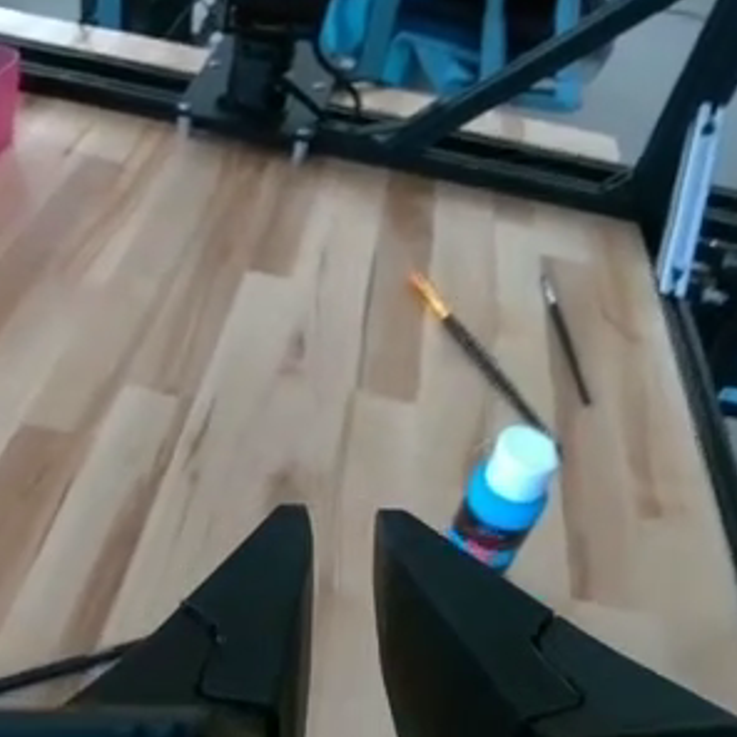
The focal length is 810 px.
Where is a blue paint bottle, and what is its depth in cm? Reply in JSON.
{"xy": [511, 481], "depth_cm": 34.6}
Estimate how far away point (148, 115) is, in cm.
74.3
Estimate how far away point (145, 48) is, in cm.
84.3
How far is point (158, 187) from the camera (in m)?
0.66
